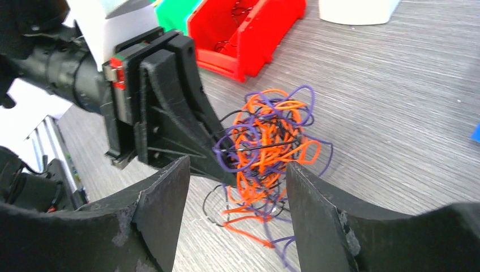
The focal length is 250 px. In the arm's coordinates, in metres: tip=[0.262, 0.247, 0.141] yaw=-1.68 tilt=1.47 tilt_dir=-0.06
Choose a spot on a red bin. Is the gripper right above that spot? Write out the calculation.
Red bin: pixel (244, 37)
Where the gripper would land: (294, 215)
Gap right in the picture ≈ -0.017 m
Gap up in the picture ≈ 0.199 m
Picture right, in the arm's axes = (cos(yaw), sin(yaw)) = (cos(-1.68), sin(-1.68)) = (-0.109, -0.994)
Picture up, in the arm's axes = (-sin(yaw), cos(yaw)) = (0.994, -0.109)
Move = gap right * picture right + gap up * picture up = -0.017 * (-0.109, -0.994) + 0.199 * (0.994, -0.109) = (0.200, -0.005) m
New position = tip + move = (0.262, 0.247) + (0.200, -0.005) = (0.462, 0.242) m
Length of the move = sqrt(0.200^2 + (-0.005)^2) = 0.200 m
Lined up (within 0.02 m)? 0.200 >= 0.02, so no
